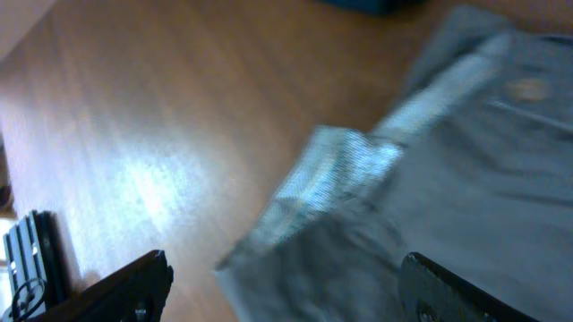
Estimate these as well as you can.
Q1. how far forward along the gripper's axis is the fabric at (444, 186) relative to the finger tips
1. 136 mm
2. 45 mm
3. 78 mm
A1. 3.

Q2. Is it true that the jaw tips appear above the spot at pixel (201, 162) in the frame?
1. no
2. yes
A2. 1.

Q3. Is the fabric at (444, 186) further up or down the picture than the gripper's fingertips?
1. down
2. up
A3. 2.

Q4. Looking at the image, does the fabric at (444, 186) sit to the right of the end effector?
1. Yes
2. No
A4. 1.

